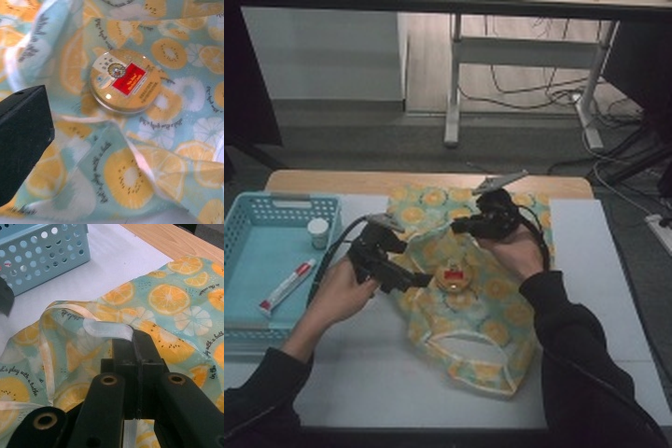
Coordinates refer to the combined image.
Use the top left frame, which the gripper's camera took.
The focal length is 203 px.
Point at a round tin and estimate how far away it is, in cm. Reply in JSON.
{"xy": [126, 81], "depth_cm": 19.7}
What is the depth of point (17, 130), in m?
0.07
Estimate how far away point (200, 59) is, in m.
0.27
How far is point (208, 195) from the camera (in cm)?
16.2
